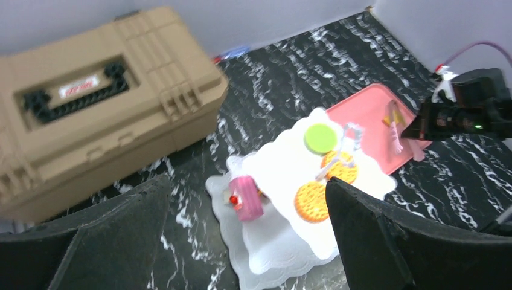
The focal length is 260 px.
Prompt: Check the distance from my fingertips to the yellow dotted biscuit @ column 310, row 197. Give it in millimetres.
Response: ~184 mm

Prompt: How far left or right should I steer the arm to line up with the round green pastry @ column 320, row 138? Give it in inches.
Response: 3.8 in to the right

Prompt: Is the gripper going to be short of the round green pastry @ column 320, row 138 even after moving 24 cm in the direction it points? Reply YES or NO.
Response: NO

